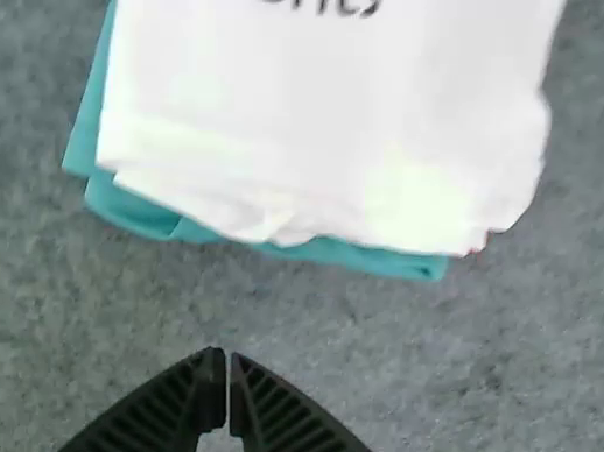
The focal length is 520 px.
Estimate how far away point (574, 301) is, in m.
0.27
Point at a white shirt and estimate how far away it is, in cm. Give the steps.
Position in the image: (335, 117)
Edge pixels: (69, 139), (546, 139)
Size in the image = 546 − 69 = 477 px
Physical size ≈ 15.8 cm
Distance from the camera = focal length × physical size ÷ size in the image = 520 × 15.8 ÷ 477 = 17.2 cm
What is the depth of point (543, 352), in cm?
27.6
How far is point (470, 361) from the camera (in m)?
0.27
